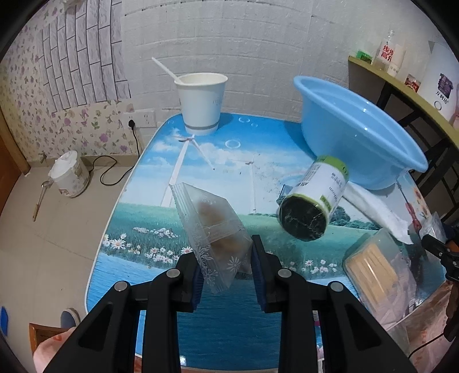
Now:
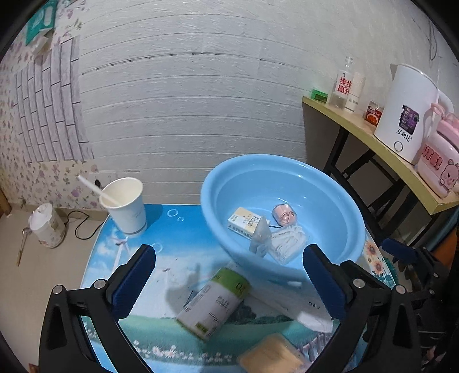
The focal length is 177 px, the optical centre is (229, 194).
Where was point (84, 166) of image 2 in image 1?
[118, 107]
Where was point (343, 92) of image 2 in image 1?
[386, 58]
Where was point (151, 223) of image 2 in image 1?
[221, 125]
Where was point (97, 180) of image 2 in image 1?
[131, 120]
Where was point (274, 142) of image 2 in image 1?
hidden
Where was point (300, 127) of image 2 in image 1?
[345, 83]
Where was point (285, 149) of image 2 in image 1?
hidden
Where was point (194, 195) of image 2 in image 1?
hidden
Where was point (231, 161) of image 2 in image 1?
[308, 77]
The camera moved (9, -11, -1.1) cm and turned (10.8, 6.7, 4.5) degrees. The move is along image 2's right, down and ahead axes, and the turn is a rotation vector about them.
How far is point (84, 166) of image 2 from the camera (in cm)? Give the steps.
Match in image 1: (118, 107)
Lens distortion: too large to triangulate
Depth ≈ 64.4 cm
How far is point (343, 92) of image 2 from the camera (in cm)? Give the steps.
Match in image 1: (386, 58)
Lens distortion: too large to triangulate
Depth ≈ 45.1 cm
